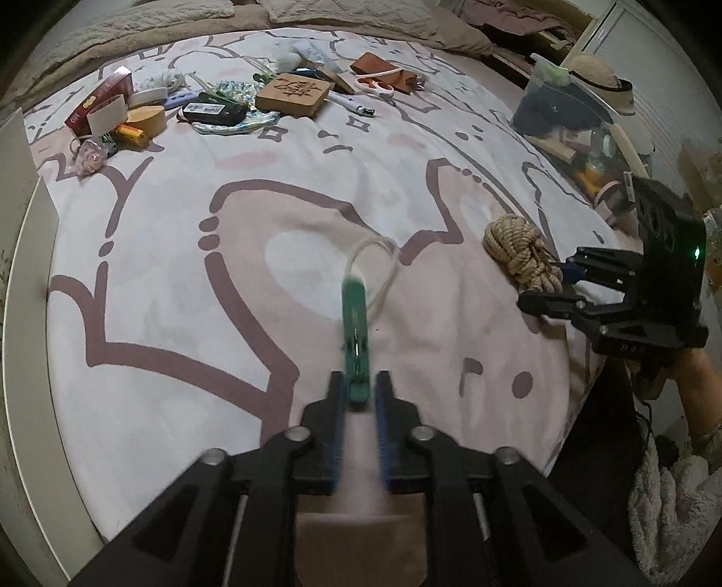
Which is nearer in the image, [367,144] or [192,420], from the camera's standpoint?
[192,420]

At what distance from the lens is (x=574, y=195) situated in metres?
0.352

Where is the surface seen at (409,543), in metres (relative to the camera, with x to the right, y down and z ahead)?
(0.025, 0.114, 0.098)

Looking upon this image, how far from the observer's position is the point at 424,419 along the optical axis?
4.93 inches

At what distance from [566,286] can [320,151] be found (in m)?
0.247

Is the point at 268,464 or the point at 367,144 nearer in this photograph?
the point at 268,464

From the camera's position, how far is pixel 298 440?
2.94 inches

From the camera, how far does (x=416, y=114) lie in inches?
11.90

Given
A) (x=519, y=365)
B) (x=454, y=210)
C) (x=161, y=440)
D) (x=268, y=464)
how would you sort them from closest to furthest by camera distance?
(x=268, y=464), (x=161, y=440), (x=519, y=365), (x=454, y=210)

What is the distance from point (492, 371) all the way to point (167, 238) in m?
0.212

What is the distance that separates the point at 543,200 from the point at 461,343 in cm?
28.4

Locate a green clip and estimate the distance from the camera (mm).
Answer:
(356, 334), 131 mm

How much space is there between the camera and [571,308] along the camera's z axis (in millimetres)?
152

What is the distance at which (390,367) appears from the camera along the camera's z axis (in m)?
0.133

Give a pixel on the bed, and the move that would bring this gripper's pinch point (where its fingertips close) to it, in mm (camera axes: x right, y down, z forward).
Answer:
(189, 252), offset (-96, -68, 4)

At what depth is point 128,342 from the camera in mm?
103

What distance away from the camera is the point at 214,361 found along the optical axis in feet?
0.371

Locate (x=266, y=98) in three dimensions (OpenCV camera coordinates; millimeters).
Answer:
(-90, -206, 200)

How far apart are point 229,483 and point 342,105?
346mm
